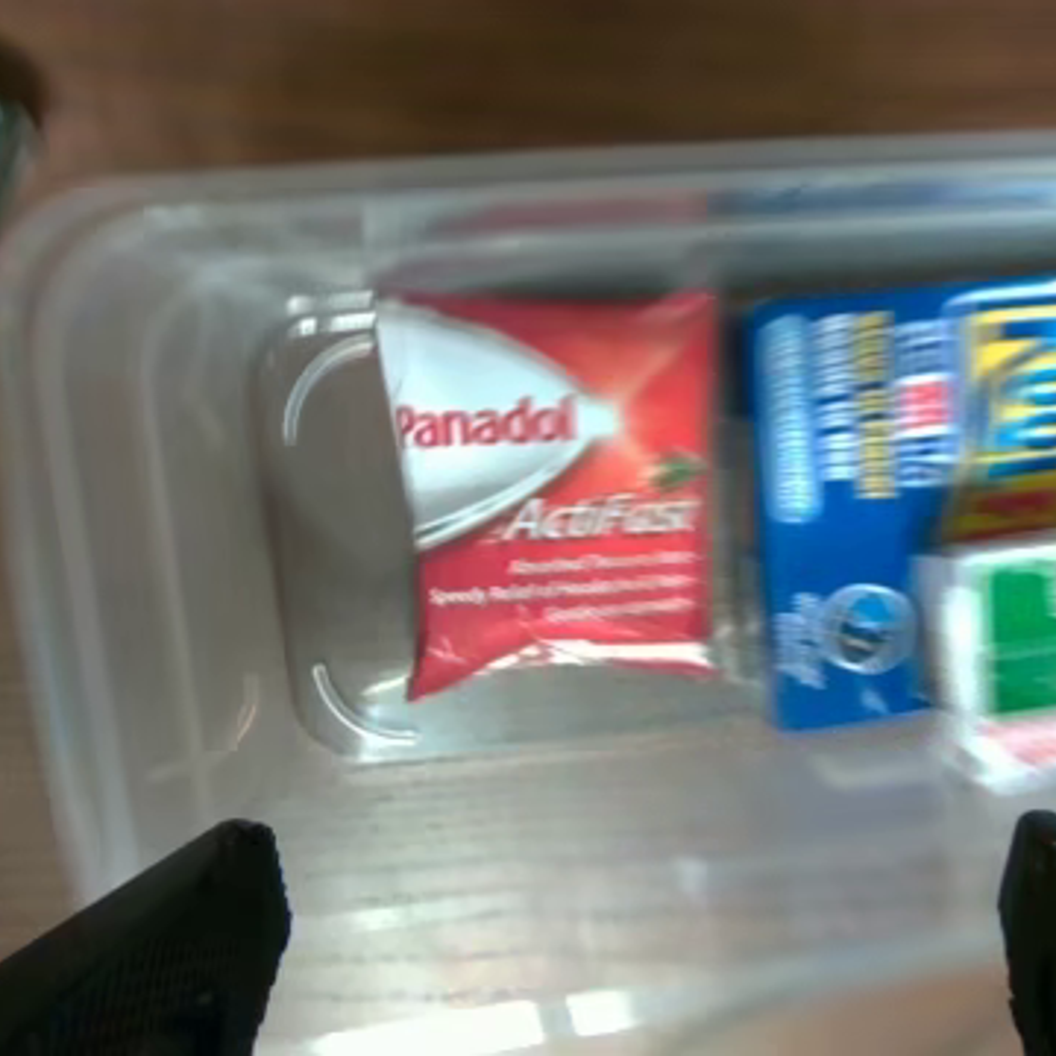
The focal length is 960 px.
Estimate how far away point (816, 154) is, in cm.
24.1
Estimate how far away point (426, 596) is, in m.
0.196
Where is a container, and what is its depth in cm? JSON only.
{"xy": [655, 869], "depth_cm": 25.9}
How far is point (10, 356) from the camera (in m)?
0.219
